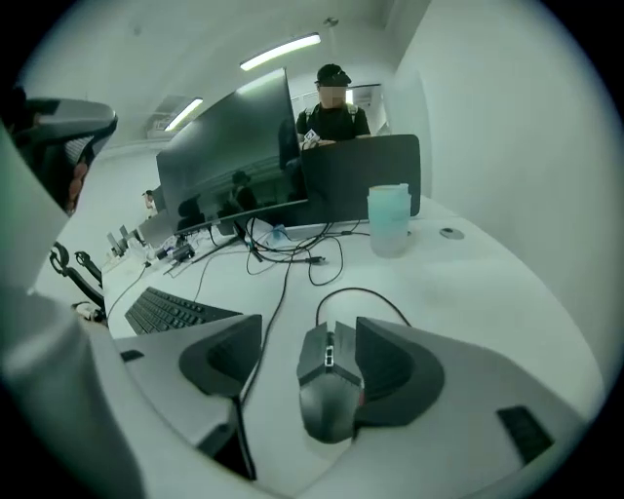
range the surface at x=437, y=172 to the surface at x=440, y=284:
74 in
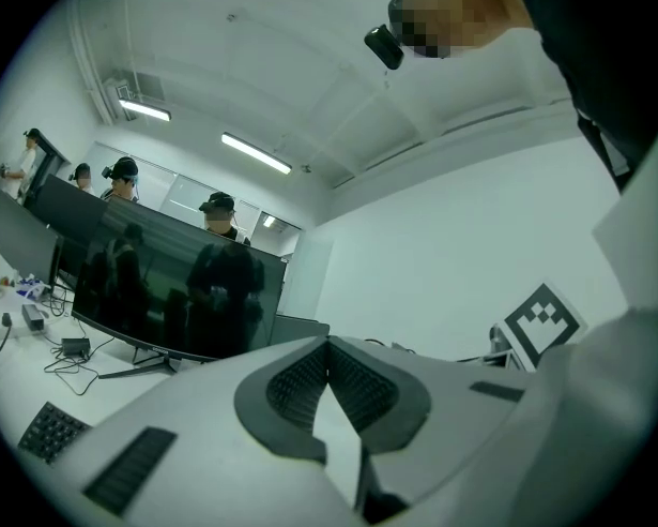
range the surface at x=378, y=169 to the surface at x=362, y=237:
52 in
